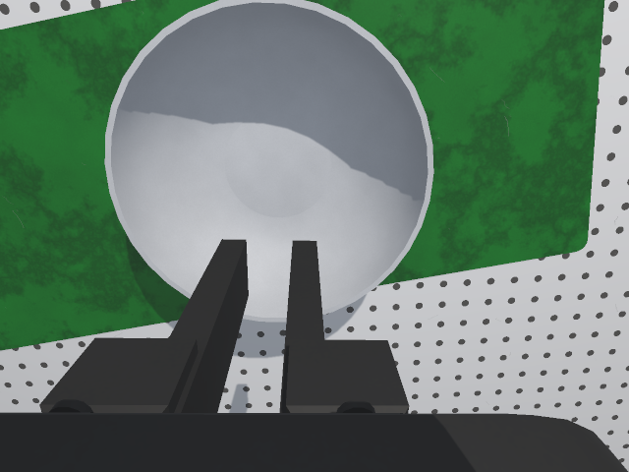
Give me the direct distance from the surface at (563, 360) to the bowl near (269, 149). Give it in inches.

11.0

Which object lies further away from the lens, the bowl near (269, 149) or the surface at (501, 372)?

surface at (501, 372)

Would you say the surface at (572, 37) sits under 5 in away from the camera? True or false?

false

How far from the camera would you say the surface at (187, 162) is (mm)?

231

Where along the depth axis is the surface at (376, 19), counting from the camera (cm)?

21.5

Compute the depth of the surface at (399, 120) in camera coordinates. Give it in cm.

20.4

